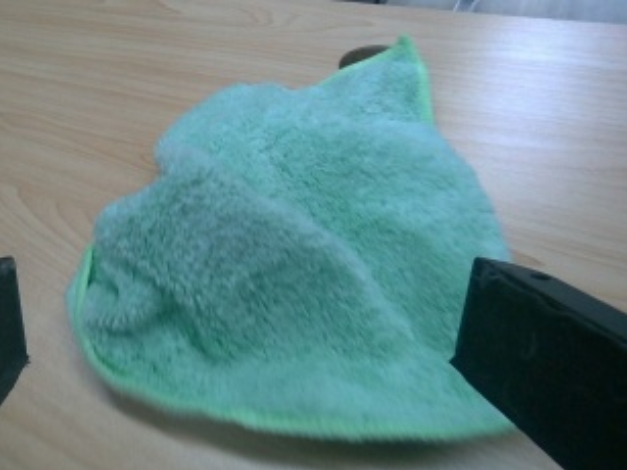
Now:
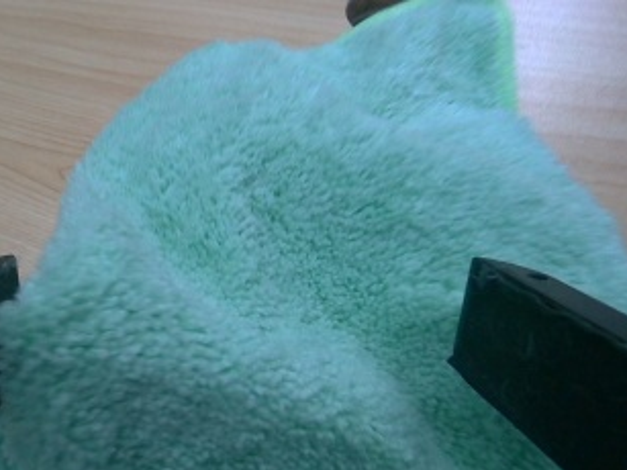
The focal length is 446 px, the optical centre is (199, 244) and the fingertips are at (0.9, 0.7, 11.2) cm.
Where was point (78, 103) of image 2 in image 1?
[151, 115]
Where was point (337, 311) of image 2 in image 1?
[322, 221]
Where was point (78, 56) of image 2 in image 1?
[149, 86]
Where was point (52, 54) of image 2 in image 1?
[130, 84]
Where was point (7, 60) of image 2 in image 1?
[97, 87]
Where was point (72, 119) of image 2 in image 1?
[147, 125]
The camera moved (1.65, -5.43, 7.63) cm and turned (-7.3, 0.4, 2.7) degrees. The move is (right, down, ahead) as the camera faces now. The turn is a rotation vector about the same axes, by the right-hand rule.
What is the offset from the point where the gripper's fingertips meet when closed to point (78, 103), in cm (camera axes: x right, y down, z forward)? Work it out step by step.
In image 1: (151, 115)
Lens distortion: small
With the camera's turn undone = (151, 115) rotated by (7.3, -0.4, -2.7) degrees = (138, 53)
Disparity in x = 138 - 78 = 60 px
Pixels from centre = 138 - 199 = -61 px
Depth = (focal length · move right - pixels from centre · move ahead) / disparity = (446 · 1.65 - (-61) · 7.63) / 60 = (735.9 - (-465.43)) / 60 = 1201.33 / 60 = 20.0 cm
Right of the camera = (x - centre x) · depth / focal length = (78 - 199) · 20.0 / 446 = -5.4 cm
Down from the camera = (y - centre y) · depth / focal length = (103 - 244) · 20.0 / 446 = -6.3 cm
From the fingertips = (right, down, depth) - fingertips = (-5.4, -6.3, 20.0) - (0.9, 0.7, 11.2) = (-6.3, -7.0, 8.8) cm
Between the fingers? no
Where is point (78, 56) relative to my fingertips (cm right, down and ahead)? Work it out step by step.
In image 1: (149, 86)
Lens distortion: small
With the camera's turn undone = (149, 86) rotated by (7.3, -0.4, -2.7) degrees = (134, 21)
Disparity in x = 134 - 78 = 56 px
Pixels from centre = 134 - 199 = -65 px
Depth = (focal length · move right - pixels from centre · move ahead) / disparity = (446 · 1.65 - (-65) · 7.63) / 56 = (735.9 - (-495.95)) / 56 = 1231.85 / 56 = 22.0 cm
Right of the camera = (x - centre x) · depth / focal length = (78 - 199) · 22.0 / 446 = -6.0 cm
Down from the camera = (y - centre y) · depth / focal length = (56 - 244) · 22.0 / 446 = -9.3 cm
From the fingertips = (right, down, depth) - fingertips = (-6.0, -9.3, 22.0) - (0.9, 0.7, 11.2) = (-6.9, -10.0, 10.8) cm
Between the fingers? no
